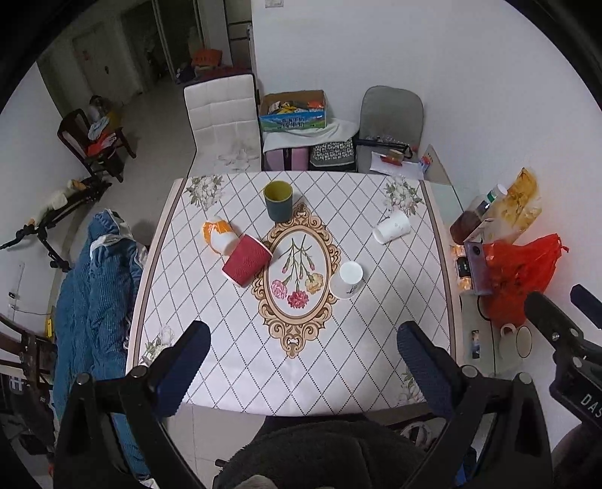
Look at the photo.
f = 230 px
Would you mind estimating how wide the red ribbed paper cup located at (249, 257) is?
Answer:
Roughly 7.7cm
Measure the red ribbed paper cup located at (249, 257) to the white paper cup located at (396, 225), straight line.
Answer:
Roughly 37.9cm
how long is the thing, the red ribbed paper cup located at (249, 257)
Answer:
Roughly 11.1cm
Need depth of the orange-and-white cup located at (222, 240) from the camera.
Answer:
Roughly 54.4cm
